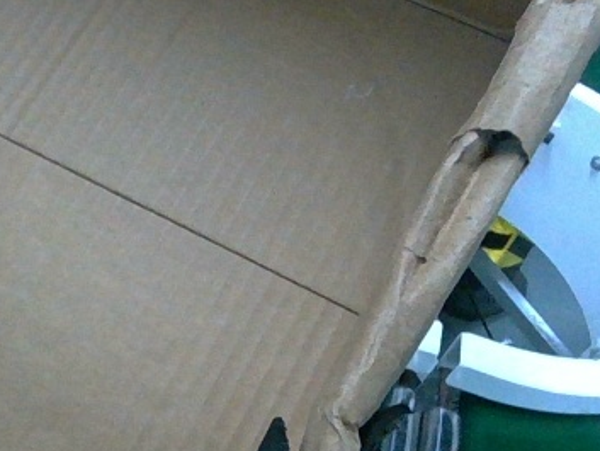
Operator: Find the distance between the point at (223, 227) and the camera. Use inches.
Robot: 11.1 inches
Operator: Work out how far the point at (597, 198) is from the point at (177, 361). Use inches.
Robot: 32.9 inches
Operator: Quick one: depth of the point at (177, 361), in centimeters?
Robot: 26.0 centimeters
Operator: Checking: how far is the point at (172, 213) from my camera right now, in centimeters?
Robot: 28.3 centimeters
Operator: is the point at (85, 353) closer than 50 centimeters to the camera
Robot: Yes
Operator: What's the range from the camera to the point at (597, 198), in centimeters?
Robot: 96.0 centimeters
